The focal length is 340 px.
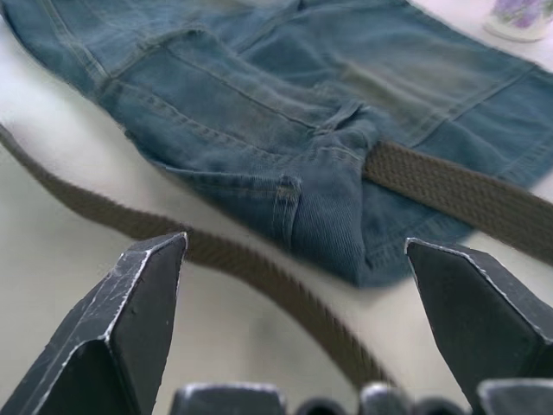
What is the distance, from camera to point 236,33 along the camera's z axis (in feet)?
1.068

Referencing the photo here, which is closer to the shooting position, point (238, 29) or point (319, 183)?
point (319, 183)

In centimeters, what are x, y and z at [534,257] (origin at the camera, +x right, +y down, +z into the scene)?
(14.4, 2.8, 18.7)

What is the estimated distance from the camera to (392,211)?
0.195 metres

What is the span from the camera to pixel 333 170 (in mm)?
177

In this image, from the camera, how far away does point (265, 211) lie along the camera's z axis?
160mm

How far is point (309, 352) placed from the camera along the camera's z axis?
0.143 m

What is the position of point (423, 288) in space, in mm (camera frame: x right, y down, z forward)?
(41, 23, 96)

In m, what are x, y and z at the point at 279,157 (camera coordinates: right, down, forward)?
(0.001, -0.028, 0.195)

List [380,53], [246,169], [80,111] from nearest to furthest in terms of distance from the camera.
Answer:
[246,169] < [80,111] < [380,53]

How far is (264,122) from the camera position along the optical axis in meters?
0.221

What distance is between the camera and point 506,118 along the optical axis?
276mm

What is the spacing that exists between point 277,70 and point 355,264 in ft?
0.637

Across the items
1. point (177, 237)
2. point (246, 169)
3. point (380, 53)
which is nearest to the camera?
point (177, 237)

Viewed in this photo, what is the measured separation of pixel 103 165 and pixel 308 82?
6.60 inches

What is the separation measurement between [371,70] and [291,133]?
13.8 centimetres

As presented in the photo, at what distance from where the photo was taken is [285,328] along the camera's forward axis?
0.147 meters

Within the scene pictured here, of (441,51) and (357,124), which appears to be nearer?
(357,124)

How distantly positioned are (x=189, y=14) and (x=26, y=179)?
0.780ft

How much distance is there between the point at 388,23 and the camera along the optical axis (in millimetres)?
363

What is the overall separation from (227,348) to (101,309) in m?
0.090

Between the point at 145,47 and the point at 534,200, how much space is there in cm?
28.5

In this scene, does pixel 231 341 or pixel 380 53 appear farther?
pixel 380 53
